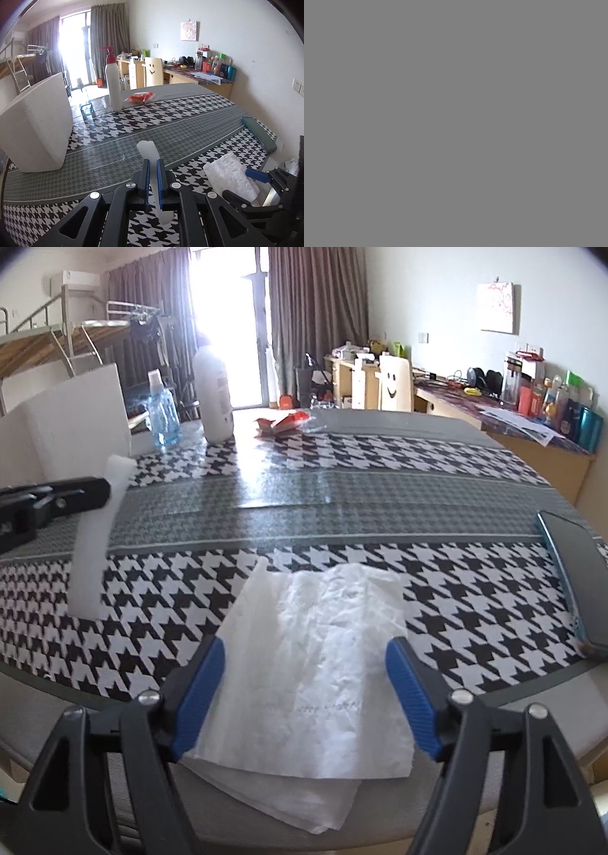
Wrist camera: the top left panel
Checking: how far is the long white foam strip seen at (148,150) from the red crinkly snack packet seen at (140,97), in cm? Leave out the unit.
27.2
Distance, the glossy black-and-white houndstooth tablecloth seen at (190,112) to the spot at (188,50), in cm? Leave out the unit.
140.3
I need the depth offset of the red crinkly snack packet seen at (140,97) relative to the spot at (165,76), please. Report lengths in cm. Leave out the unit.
-66.8
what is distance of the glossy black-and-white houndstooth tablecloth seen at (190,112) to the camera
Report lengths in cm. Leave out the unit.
34.0
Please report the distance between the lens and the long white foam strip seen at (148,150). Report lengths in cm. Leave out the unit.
13.5
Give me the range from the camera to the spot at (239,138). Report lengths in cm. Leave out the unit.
25.1
